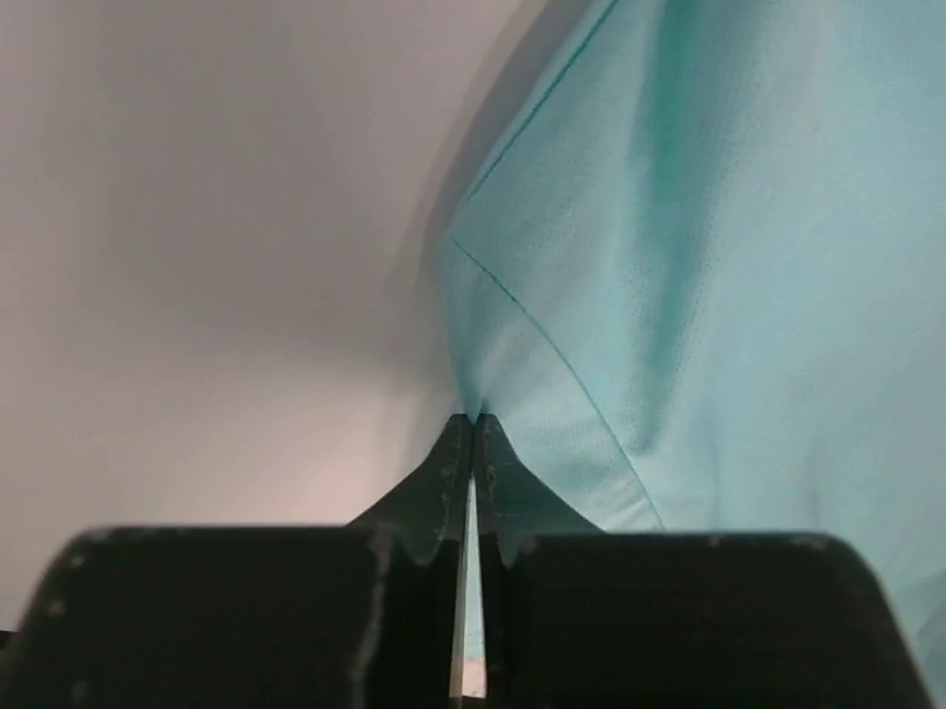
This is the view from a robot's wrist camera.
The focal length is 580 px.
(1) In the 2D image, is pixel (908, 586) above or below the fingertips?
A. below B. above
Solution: A
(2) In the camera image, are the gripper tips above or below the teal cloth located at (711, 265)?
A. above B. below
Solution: B
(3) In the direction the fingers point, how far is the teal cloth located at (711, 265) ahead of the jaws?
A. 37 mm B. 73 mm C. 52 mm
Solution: A
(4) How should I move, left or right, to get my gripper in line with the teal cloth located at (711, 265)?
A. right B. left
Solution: A
